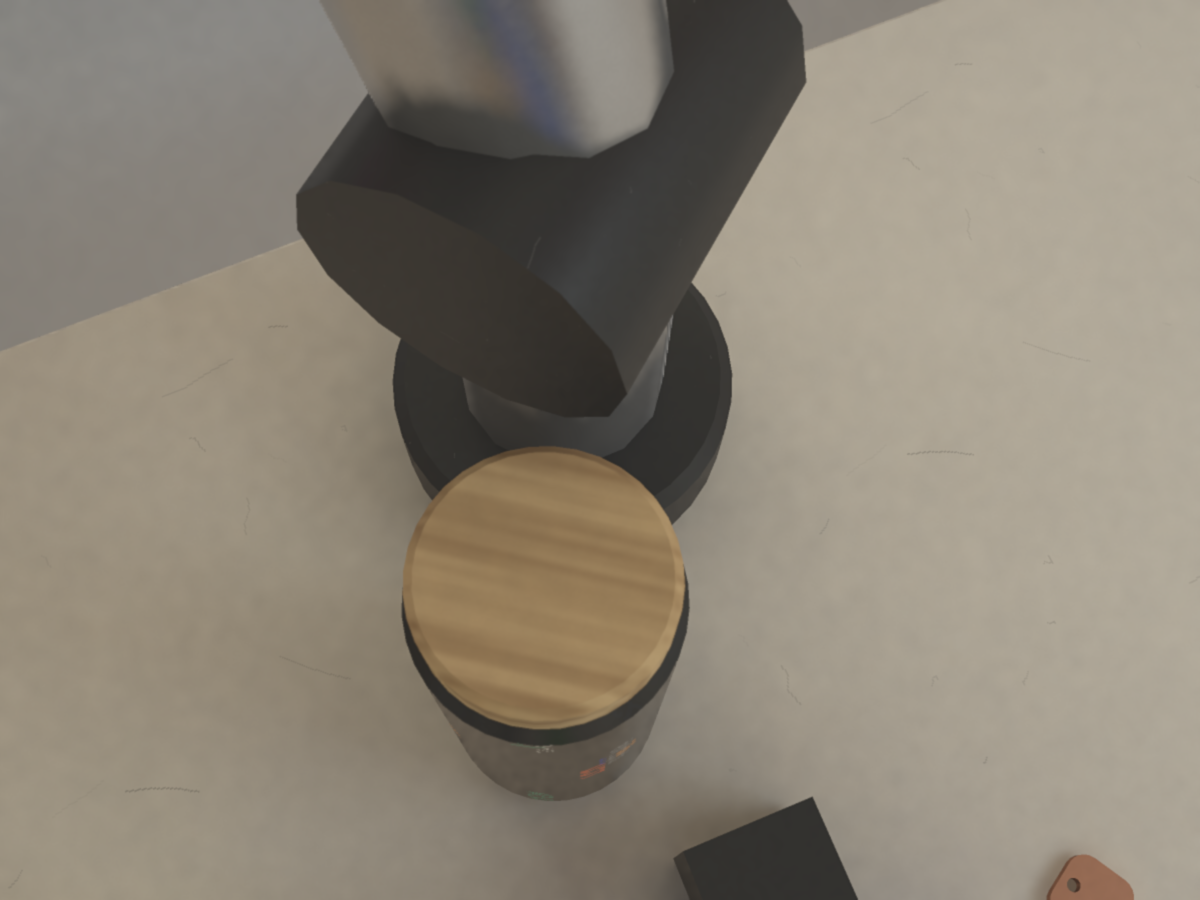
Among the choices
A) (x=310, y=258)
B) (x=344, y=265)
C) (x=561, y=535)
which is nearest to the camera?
(x=561, y=535)

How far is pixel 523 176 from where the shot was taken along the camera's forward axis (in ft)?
0.79

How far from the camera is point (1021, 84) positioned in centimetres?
48.0

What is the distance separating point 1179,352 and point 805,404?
0.420ft

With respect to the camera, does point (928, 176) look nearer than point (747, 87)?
No

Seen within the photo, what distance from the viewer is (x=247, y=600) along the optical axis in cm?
41.1

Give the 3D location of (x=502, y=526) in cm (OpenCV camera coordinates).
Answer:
(-1.9, 1.5, 26.6)

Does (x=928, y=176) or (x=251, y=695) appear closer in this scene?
(x=251, y=695)

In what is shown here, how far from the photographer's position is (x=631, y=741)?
1.050ft

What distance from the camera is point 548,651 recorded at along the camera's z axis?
257 mm

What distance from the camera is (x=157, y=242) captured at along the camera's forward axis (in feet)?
2.17

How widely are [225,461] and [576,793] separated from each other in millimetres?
156

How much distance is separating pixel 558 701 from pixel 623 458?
0.478ft

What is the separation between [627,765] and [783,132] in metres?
0.23

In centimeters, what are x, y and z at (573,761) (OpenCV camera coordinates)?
(-0.6, 7.1, 30.1)

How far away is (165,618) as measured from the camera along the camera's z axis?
0.41 meters

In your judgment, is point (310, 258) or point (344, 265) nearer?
point (344, 265)

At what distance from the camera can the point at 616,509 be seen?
26.7 centimetres

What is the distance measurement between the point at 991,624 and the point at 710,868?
125mm

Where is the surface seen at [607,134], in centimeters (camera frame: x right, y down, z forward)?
(0.1, -5.9, 24.7)

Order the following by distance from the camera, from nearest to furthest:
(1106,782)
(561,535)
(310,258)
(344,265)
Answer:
(561,535) < (344,265) < (1106,782) < (310,258)

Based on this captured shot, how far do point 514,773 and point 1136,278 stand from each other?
27.7 centimetres

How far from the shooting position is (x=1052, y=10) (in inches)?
19.35
